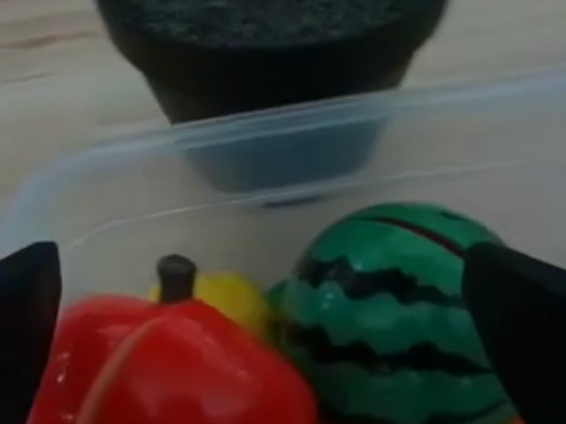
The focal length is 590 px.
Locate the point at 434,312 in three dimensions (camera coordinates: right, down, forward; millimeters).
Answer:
(30, 20, 126)

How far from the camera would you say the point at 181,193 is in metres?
0.16

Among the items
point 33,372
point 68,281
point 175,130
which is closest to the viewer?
point 33,372

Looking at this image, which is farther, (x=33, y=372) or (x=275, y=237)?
(x=275, y=237)

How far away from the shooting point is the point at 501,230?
23.0 cm

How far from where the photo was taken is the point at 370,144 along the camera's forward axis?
16.1 cm

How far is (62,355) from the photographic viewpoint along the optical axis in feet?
0.36

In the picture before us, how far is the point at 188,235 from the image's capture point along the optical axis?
231mm

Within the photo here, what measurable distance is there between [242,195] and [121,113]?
0.12 meters

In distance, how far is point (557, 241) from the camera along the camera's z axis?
227 millimetres

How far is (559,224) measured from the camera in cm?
23.0

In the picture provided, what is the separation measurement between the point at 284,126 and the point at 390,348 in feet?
0.20

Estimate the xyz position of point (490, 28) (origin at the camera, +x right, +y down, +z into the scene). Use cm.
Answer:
(10.0, -9.0, 29.3)

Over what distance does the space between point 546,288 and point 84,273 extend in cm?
17.5

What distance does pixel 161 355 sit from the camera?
10.2cm

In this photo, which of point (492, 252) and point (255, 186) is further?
point (255, 186)

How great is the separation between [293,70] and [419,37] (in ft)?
0.13

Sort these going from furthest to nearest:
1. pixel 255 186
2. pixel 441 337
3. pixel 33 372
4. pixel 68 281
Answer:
pixel 68 281 → pixel 255 186 → pixel 441 337 → pixel 33 372

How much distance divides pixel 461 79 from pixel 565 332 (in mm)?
207

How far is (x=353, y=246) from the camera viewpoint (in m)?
0.14

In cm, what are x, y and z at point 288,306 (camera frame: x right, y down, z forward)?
(0.1, 2.2, 14.4)

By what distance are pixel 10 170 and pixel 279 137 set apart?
15.7 centimetres

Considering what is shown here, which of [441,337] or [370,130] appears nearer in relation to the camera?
[441,337]
